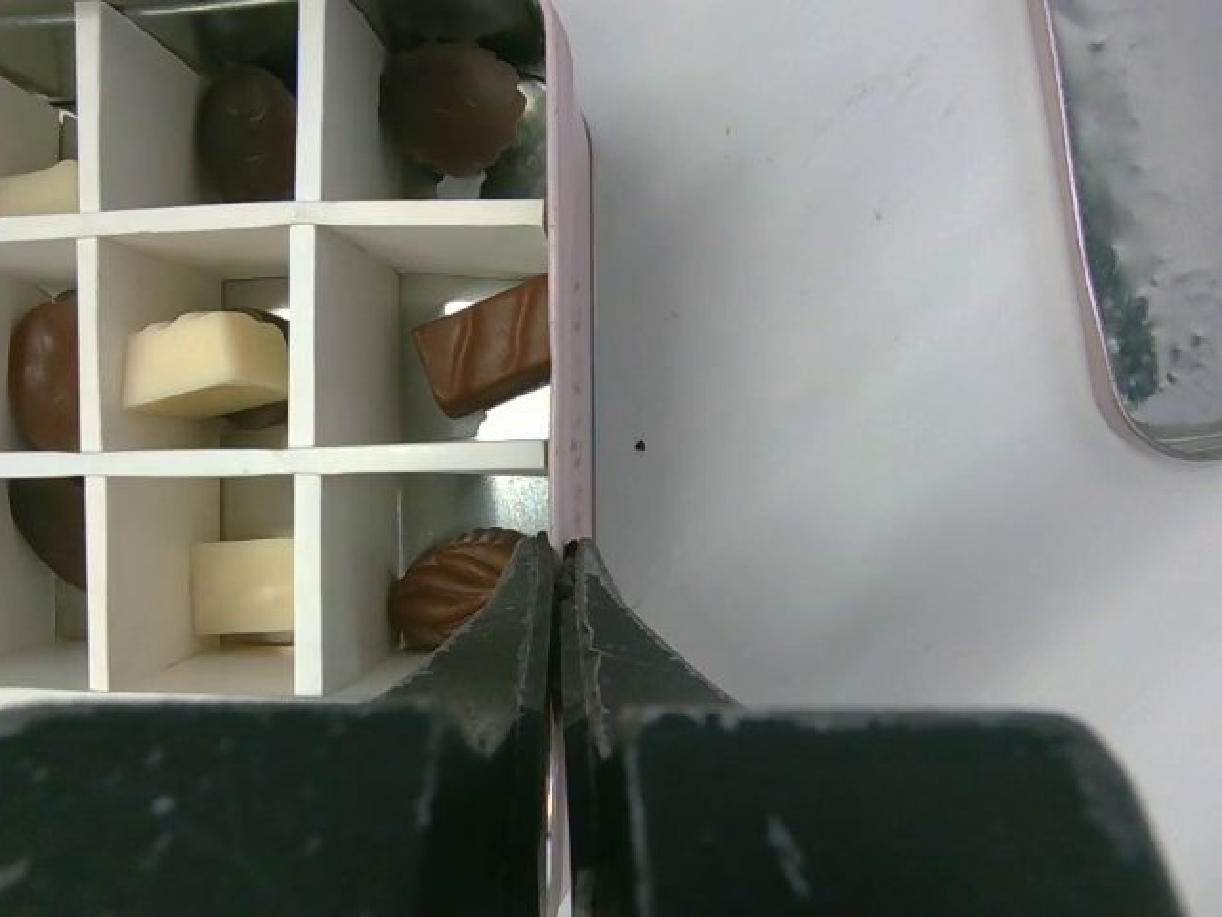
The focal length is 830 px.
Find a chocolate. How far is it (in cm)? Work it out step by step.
Position in the image: (484, 344)
Edges: (477, 304), (515, 396)
Apparent size = sqrt((515 - 477)**2 + (396 - 304)**2) = 100 px
Actual size ~ 2.1 cm
Distance from the camera = focal length * actual size / apparent size = 830 * 2.1 / 100 = 17.4 cm
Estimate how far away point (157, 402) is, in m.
0.166
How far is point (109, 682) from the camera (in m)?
0.160
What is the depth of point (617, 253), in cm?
21.4
